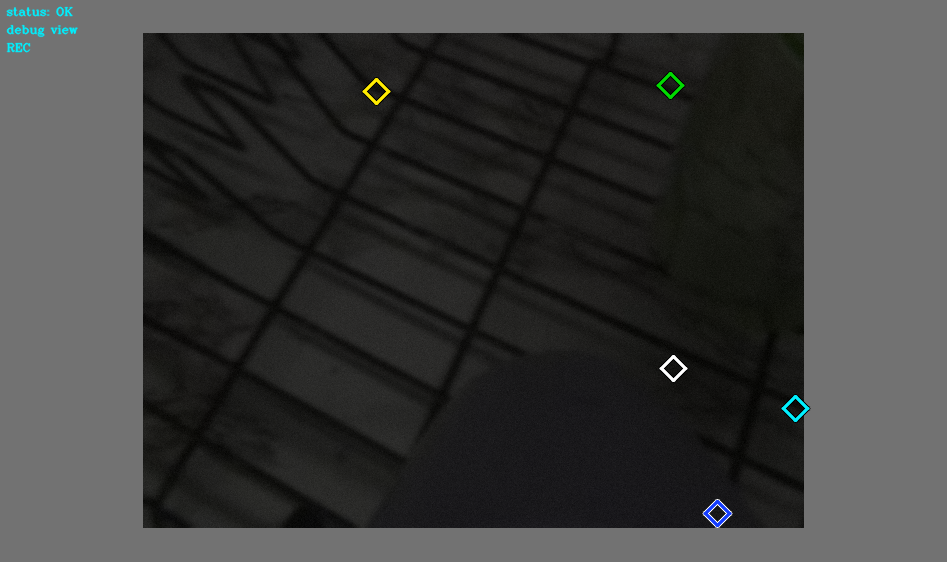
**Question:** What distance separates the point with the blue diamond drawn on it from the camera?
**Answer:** About 72mm

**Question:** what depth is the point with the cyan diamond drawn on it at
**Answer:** About 254mm

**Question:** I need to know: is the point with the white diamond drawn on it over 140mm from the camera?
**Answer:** Yes

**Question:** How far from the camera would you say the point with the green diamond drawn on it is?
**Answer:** About 304mm

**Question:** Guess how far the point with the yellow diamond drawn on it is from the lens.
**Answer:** About 300mm

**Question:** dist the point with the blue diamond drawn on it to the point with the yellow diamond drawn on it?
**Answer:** About 261mm

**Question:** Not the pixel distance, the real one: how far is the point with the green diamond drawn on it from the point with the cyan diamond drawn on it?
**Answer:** About 150mm

